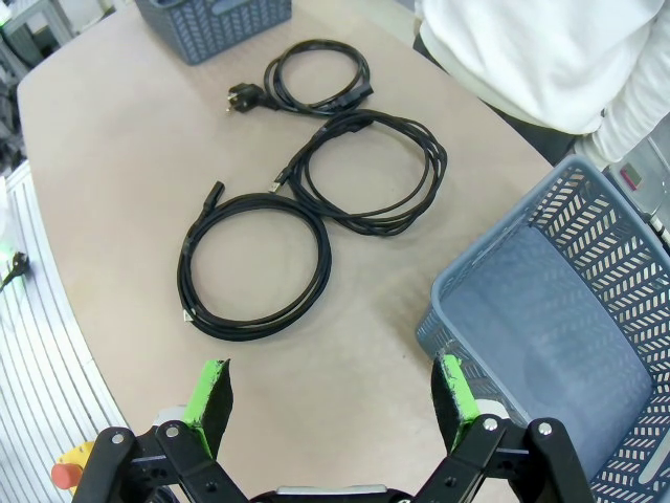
Relative to the camera, the chunky plug located at column 247, row 97 sits at a depth of 45.1 cm.
The estimated depth of point column 534, row 316 from the camera is 37.2 cm.
From the lens, point column 102, row 365 is about 35.9 cm away.
Looking at point column 371, row 418 and point column 89, row 432, what sits nearer the lens is point column 371, row 418.
From the lens, point column 173, row 278 is about 39.4 cm away.
Point column 218, row 155 appears at a camera distance of 45.0 cm.
Point column 406, row 121 has a depth from the camera of 43.0 cm.
Between point column 89, row 432 and the chunky plug located at column 247, row 97, the distance is 54.7 cm.
